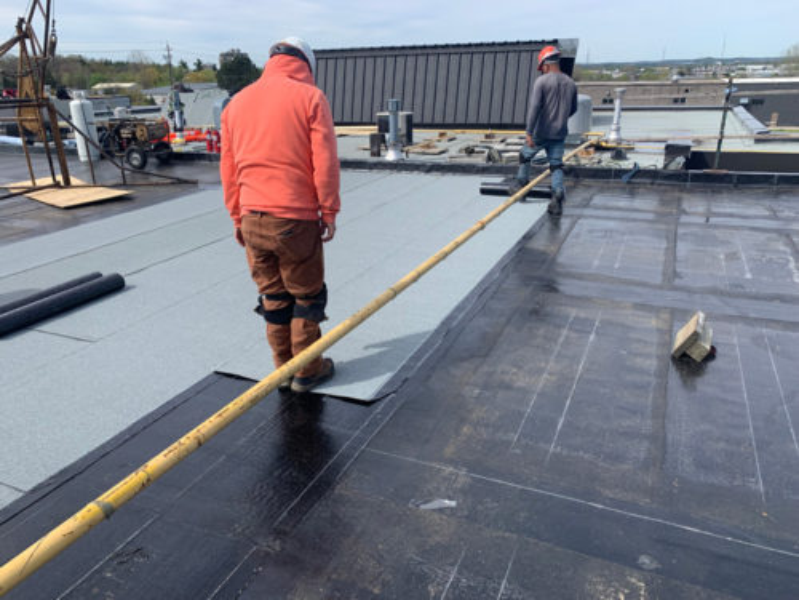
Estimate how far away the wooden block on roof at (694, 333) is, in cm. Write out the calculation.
Opposite edges: (697, 311), (697, 363)
Actual size ≈ 34.2 cm
Size in the image = 363 − 311 = 52 px
Focal length ≈ 550 px
Distance from the camera = focal length × actual size / size in the image = 550 × 34.2 / 52 = 361.7 cm
